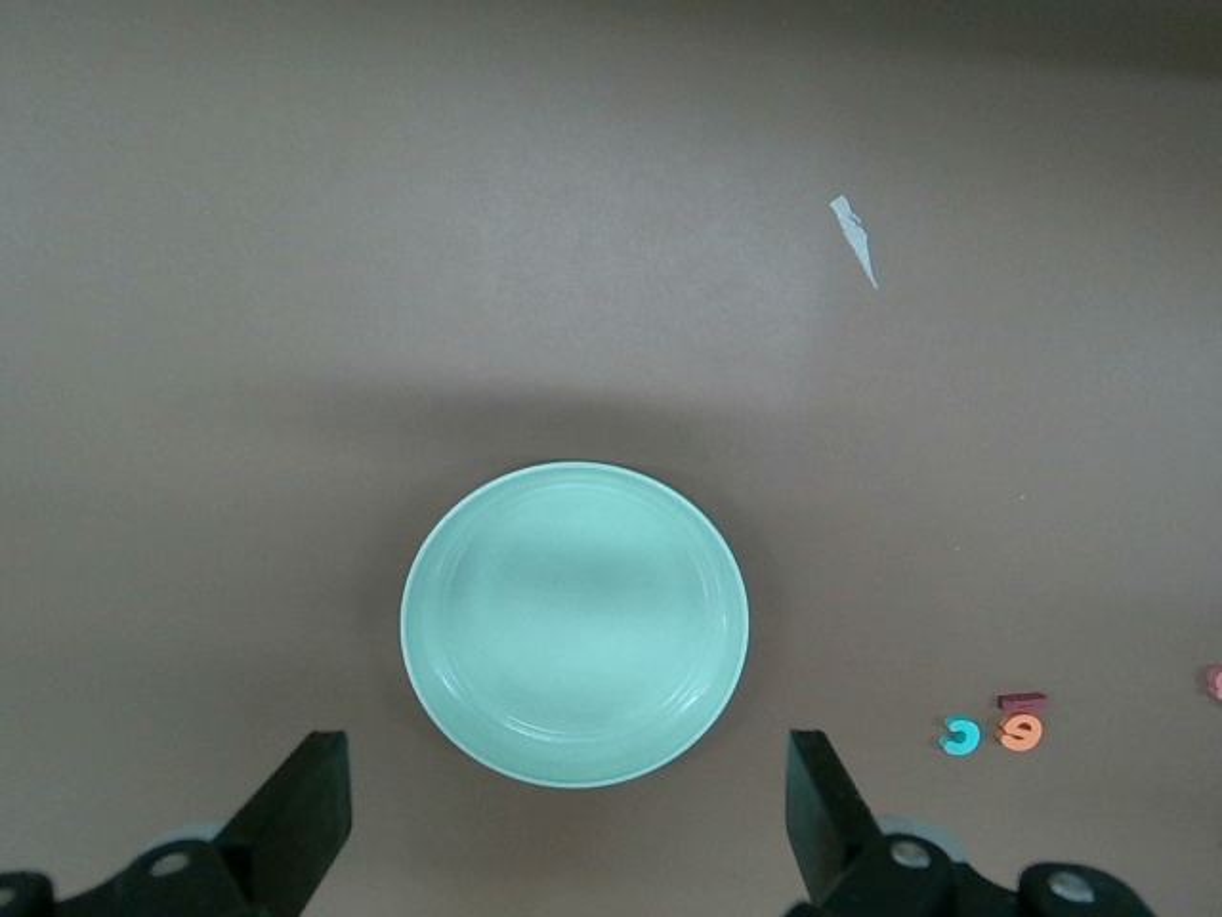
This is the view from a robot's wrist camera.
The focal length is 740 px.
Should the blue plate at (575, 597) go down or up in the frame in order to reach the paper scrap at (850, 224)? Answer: up
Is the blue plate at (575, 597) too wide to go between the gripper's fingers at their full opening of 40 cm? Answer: No.
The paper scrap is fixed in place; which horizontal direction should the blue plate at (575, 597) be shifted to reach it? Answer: right
